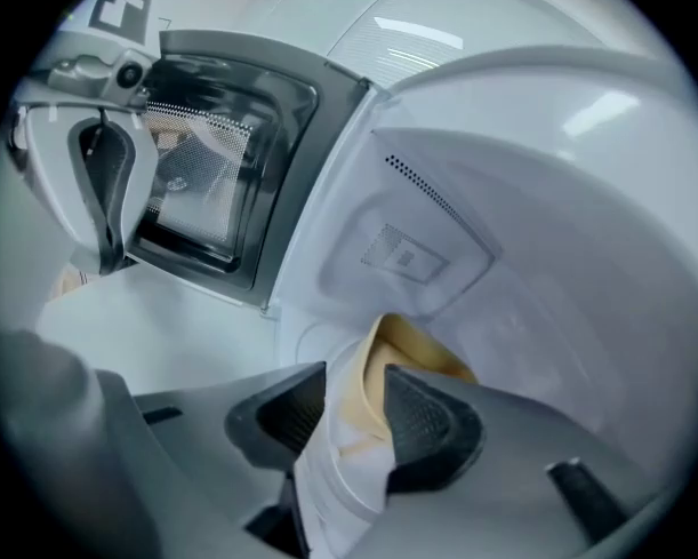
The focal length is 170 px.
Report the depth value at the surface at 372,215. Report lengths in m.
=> 0.142 meters
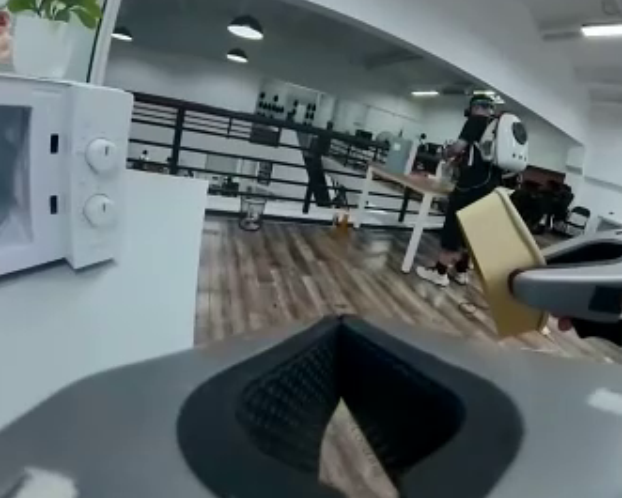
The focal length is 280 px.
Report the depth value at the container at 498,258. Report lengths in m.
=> 0.189 meters
